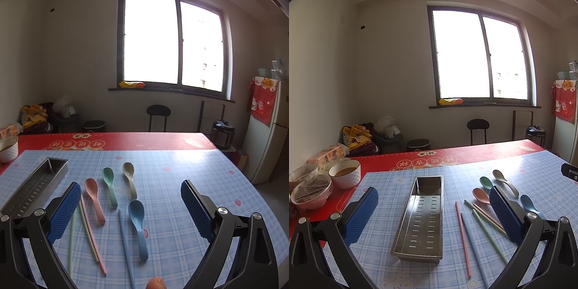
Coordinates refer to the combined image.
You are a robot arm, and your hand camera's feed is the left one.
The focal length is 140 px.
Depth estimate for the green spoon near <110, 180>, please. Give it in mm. 381
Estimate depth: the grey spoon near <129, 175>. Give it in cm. 40.6
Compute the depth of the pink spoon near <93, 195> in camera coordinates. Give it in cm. 31.5
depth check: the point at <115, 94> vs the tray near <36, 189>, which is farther point at <115, 94>
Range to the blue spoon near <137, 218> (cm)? 27.4
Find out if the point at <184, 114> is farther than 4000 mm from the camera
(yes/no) No
